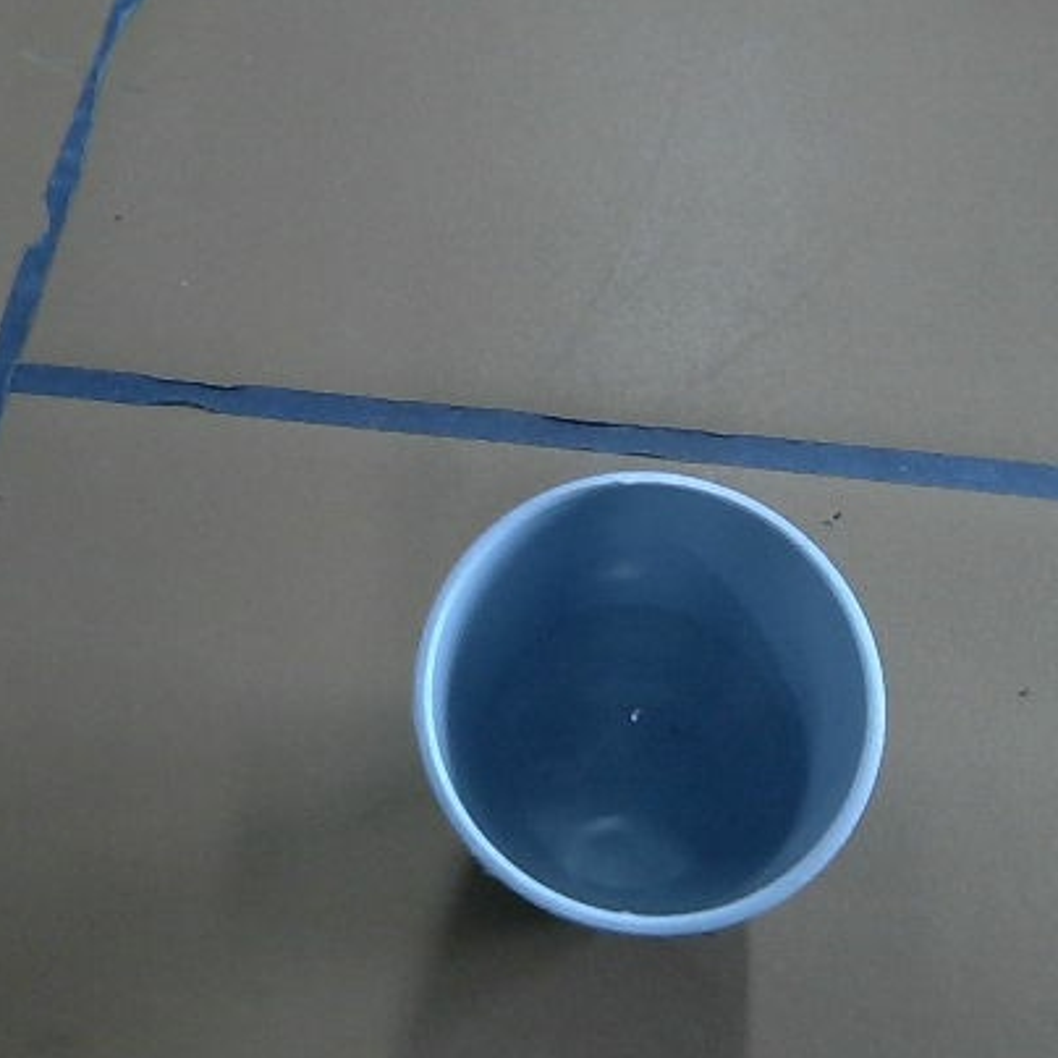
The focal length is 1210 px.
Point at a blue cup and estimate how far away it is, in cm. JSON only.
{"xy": [648, 705], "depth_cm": 29.2}
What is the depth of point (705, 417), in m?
0.339
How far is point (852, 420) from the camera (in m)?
0.337
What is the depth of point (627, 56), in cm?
39.0
